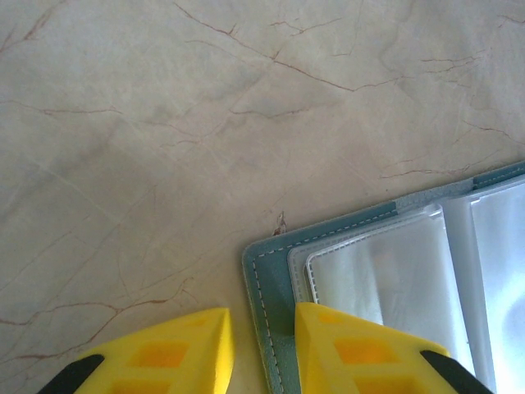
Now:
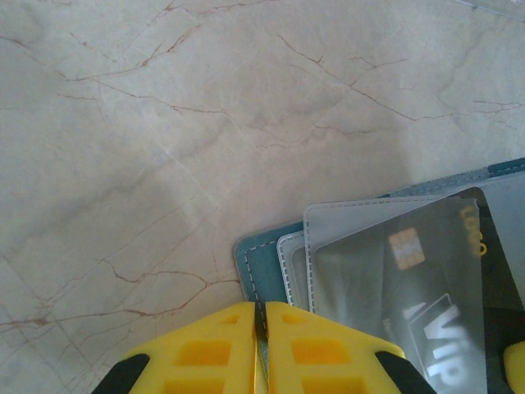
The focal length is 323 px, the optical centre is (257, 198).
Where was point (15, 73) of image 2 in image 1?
out of view
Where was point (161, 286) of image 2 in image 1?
[60, 323]
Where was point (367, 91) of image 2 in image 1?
[294, 62]
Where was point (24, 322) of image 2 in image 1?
out of view
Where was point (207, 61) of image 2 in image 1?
[82, 47]
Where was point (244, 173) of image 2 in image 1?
[147, 180]
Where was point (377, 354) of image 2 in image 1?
on the gripper
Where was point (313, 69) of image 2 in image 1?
[224, 42]
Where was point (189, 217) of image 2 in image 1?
[84, 241]
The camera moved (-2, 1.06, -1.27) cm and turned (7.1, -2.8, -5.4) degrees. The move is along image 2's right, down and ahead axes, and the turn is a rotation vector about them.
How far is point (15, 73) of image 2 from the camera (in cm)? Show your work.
Match in image 1: out of view, so can't triangulate
Depth ≈ 7.7 cm
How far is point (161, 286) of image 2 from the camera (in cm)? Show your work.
Match in image 1: (60, 323)
Lens distortion: small
Corrected for the turn = (60, 323) rotated by (-7.1, 2.8, 5.4) degrees = (58, 348)
Shift in x = 58 − 161 = -103 px
Pixels from centre = 58 − 257 = -199 px
Depth = (focal length × move right − pixels from centre × move ahead) ÷ shift = (323 × (-2) − (-199) × (-1.27)) ÷ (-103) = (-646 − 252.73) ÷ (-103) = -898.73 ÷ (-103) = 8.7 cm
